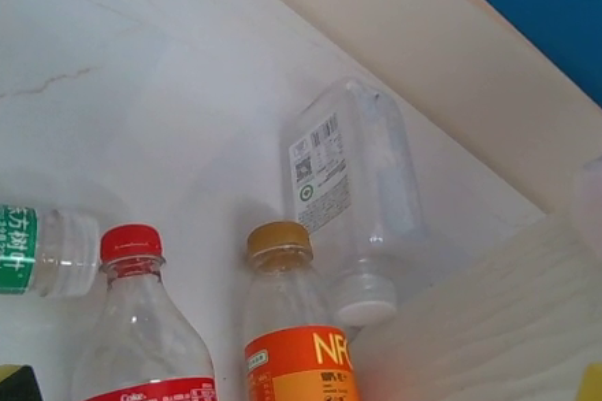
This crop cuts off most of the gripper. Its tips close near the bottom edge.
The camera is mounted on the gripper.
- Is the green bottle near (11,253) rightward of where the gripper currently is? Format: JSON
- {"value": false}
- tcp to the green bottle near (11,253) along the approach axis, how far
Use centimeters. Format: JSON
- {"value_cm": 12.0}
